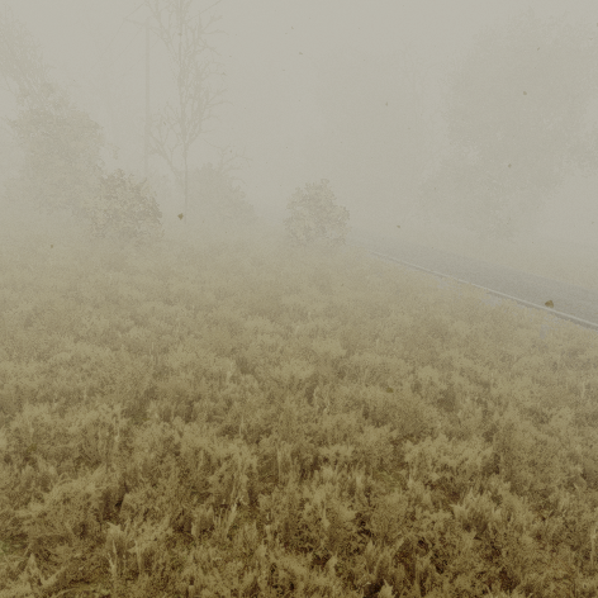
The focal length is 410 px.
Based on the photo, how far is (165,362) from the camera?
6.92 metres

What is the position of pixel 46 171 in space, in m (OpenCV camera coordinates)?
(-9.57, -4.89, 16.08)

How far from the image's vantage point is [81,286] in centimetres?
962

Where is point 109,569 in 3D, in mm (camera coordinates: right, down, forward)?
(-1460, 2102, 3351)

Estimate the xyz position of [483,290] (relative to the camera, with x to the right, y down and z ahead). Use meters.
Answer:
(7.01, -0.33, 14.86)

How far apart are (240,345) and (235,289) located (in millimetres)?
3047

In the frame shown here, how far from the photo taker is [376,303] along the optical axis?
442 inches

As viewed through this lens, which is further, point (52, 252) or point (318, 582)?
point (52, 252)

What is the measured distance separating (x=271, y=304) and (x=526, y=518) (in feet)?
20.5

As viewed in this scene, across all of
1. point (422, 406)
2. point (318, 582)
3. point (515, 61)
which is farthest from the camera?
point (515, 61)

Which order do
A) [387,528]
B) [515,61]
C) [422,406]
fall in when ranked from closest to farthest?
[387,528], [422,406], [515,61]

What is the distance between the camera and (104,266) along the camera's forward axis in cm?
1239

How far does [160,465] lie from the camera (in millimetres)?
4523

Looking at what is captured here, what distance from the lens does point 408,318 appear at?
9659mm

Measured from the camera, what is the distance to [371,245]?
22830 mm

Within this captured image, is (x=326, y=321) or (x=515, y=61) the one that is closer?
(x=326, y=321)

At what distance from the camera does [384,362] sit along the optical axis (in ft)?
25.7

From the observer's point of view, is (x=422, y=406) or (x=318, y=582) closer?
(x=318, y=582)

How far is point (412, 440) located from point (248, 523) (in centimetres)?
272

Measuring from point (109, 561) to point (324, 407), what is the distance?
11.4 feet

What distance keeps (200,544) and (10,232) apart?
1398 centimetres

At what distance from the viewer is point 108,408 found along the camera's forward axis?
4.86 metres
